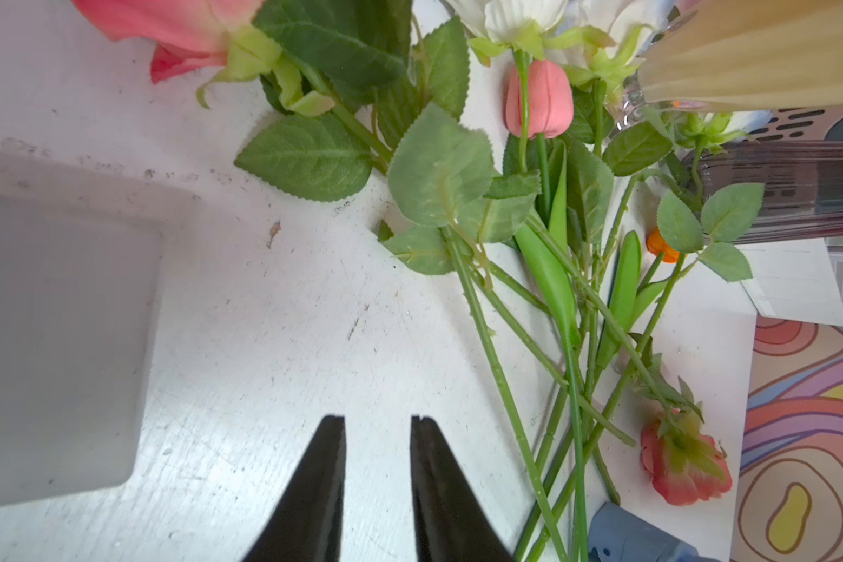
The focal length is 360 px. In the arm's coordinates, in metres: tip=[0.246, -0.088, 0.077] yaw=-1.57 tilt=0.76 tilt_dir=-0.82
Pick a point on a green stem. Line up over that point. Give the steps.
Green stem: at (461, 263)
Spot straight below the gripper: (282, 365)
Offset right in the image ≈ 0.071 m
Offset up in the image ≈ 0.038 m
Image right, in the arm's axes = (cos(yaw), sin(yaw)) = (cos(-1.57), sin(-1.57)) = (0.001, -1.000)
Image up, in the arm's axes = (-sin(yaw), cos(yaw)) = (1.000, 0.001)
Move = offset right · image right + offset up · image up = 0.071 · (0.001, -1.000) + 0.038 · (1.000, 0.001) = (0.038, -0.071) m
Goal = tip + move = (0.246, -0.088) + (0.038, -0.071) = (0.284, -0.159) m
Distance to move = √(0.038² + (-0.071)²) = 0.081 m
Lined up to begin with (within 0.02 m)? 0.081 ≥ 0.02, so no
